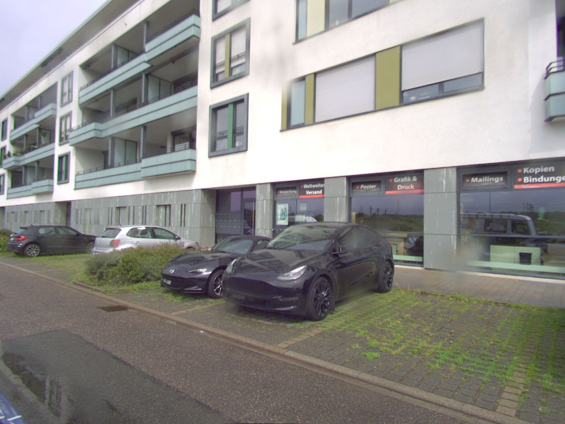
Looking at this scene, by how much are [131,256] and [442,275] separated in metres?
8.84

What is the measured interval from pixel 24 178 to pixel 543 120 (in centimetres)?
4702

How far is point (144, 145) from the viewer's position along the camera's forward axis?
22.7 m

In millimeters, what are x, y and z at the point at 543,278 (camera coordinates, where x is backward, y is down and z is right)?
(-9286, 1651, 6605)

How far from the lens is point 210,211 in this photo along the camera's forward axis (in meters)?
18.7

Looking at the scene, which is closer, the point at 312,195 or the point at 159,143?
the point at 312,195

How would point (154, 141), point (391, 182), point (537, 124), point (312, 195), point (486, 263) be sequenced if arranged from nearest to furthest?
point (537, 124), point (486, 263), point (391, 182), point (312, 195), point (154, 141)

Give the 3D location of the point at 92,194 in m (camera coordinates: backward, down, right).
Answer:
(-26.70, -1.30, -14.79)

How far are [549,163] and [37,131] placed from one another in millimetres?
43315

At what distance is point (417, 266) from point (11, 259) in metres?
15.7

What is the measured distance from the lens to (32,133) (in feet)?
127

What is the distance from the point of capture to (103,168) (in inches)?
1226

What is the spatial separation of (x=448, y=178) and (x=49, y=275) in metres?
12.1

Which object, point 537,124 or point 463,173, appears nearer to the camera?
point 537,124

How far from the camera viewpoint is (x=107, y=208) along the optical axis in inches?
988

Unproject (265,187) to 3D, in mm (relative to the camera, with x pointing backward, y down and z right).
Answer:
(-15470, -1065, -775)

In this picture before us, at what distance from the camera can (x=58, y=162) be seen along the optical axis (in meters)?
31.4

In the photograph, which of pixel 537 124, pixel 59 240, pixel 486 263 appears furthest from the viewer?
pixel 59 240

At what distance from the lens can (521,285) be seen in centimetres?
985

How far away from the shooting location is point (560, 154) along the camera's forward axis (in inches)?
371

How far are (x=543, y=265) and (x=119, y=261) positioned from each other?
1106 cm

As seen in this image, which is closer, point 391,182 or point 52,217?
point 391,182

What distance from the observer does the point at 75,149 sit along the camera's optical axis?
29265mm
